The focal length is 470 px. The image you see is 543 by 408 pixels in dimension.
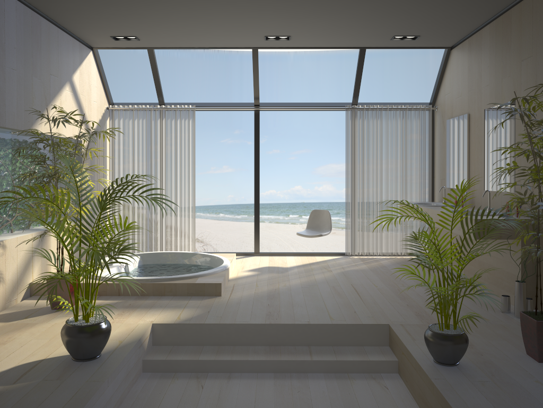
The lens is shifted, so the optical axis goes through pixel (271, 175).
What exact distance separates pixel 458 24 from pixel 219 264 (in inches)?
149

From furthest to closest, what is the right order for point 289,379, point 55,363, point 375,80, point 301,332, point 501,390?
1. point 375,80
2. point 301,332
3. point 289,379
4. point 55,363
5. point 501,390

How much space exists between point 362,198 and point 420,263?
391 cm

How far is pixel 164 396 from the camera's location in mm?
3008

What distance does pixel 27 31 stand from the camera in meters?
4.42

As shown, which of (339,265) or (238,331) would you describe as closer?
(238,331)

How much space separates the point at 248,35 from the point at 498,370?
4.15m

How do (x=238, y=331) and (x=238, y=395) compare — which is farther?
(x=238, y=331)

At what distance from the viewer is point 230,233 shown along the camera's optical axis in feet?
55.1

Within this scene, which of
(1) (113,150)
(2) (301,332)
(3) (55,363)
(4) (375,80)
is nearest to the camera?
(3) (55,363)

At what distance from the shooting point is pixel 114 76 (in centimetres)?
1526

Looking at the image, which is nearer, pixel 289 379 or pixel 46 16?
pixel 289 379

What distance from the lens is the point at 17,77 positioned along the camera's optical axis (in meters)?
4.24

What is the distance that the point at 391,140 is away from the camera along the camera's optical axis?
648 cm

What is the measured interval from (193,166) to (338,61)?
1143 cm

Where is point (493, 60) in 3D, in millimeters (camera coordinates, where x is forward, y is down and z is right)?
(4795, -1172, 2272)

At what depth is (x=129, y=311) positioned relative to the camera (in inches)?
156

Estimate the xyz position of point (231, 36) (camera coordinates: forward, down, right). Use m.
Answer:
(5.47, -1.62, -0.47)

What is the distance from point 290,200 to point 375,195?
10418mm

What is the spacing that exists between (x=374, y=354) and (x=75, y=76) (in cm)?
439

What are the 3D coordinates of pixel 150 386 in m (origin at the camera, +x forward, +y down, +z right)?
(3.15, 1.41, -0.81)

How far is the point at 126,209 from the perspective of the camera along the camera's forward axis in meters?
6.54

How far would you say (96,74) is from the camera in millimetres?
6108
